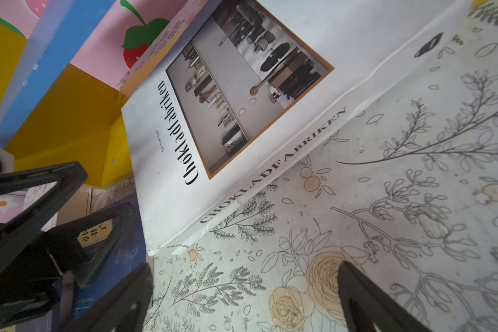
To drop the smooth blue board at pixel (67, 23) out of the shot soonest, which way should the camera pan, right or left?
=> Right
If the photo were mistakenly rotated 180 degrees and then flipped top-to-bottom, which side of centre would the smooth blue board at pixel (67, 23) be on, right or left?
=> Right
